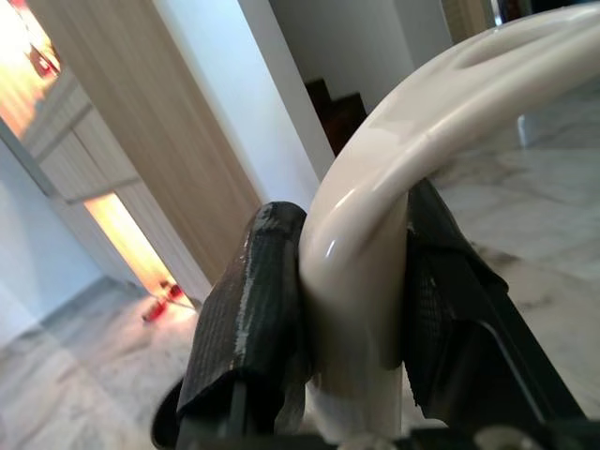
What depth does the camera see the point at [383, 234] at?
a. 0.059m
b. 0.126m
a.
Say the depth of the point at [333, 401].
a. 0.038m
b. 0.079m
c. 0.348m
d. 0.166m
b.
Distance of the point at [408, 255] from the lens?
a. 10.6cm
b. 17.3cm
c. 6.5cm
c.
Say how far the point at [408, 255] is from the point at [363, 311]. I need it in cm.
1.3cm
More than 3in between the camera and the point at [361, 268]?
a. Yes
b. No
b.
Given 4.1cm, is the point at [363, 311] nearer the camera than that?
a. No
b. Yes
a.
